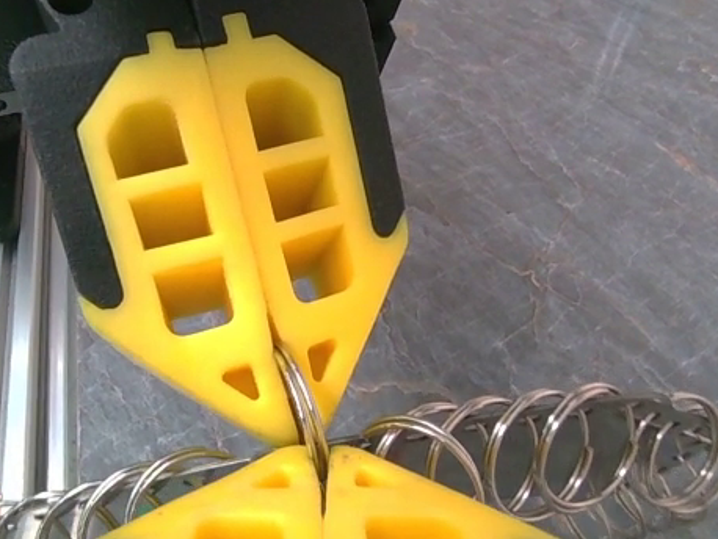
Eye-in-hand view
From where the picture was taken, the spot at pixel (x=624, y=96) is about 46.8 cm away.
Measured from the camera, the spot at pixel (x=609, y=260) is 35.7 cm away.
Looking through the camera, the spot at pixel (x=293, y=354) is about 9.6 cm away.
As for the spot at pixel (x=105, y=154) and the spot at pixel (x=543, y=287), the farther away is the spot at pixel (x=543, y=287).
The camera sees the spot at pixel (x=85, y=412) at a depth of 27.4 cm.
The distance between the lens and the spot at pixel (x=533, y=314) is 32.9 cm.
